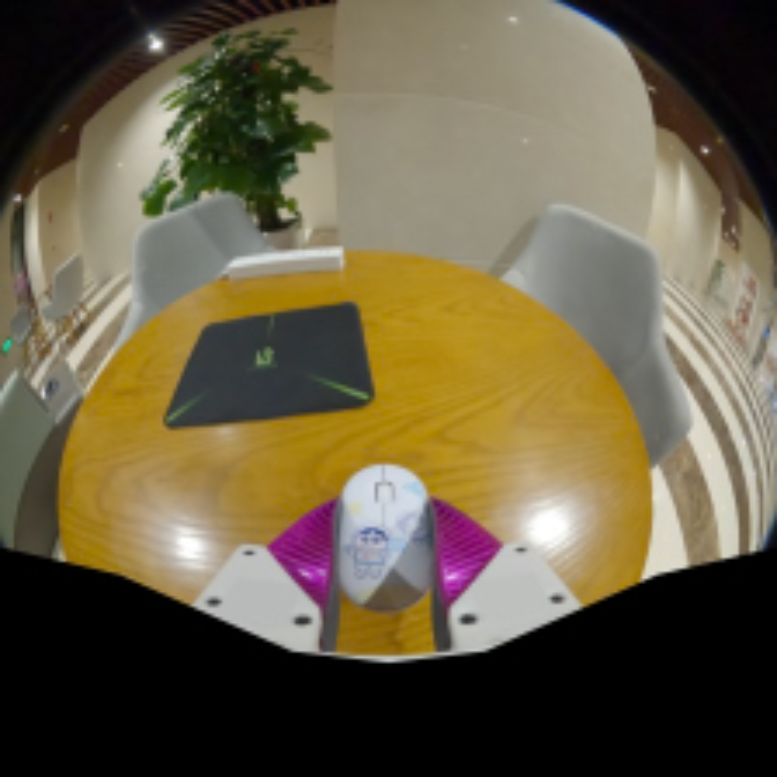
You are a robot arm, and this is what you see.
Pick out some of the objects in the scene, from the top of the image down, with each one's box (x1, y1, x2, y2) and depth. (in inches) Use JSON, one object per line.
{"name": "gray chair", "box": [114, 194, 271, 350], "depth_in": 33.7}
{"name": "gray chair", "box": [503, 205, 690, 465], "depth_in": 31.3}
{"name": "white box", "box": [222, 246, 343, 281], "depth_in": 20.4}
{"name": "black mouse pad", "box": [166, 302, 375, 427], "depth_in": 13.5}

